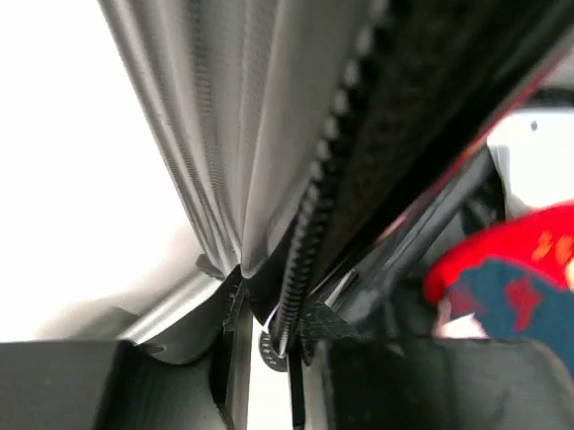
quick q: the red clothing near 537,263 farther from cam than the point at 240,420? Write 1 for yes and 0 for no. 1
